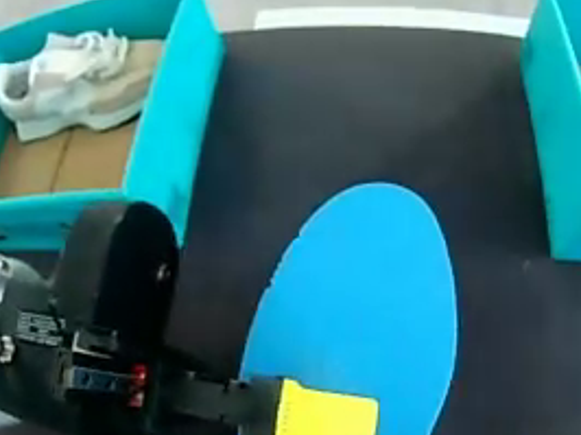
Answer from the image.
Can you tell how far the spot at pixel (x=311, y=315) is from the camera?
[A] 88 cm [B] 41 cm [C] 9 cm [D] 19 cm
[D] 19 cm
Is the camera closer to the spot at pixel (x=464, y=431) than to the spot at pixel (x=261, y=263)?
[A] Yes [B] No
[A] Yes
Q: distance between the spot at pixel (x=138, y=191) and the spot at pixel (x=464, y=431)?
[A] 38 cm [B] 70 cm
[A] 38 cm
